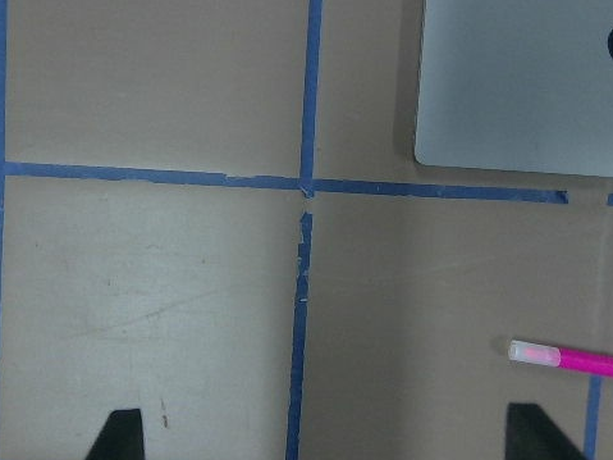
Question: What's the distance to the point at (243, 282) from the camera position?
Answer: 46.5 cm

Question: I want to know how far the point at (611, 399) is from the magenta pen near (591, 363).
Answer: 4.4 cm

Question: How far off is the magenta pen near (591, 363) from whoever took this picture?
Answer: 48.0 cm

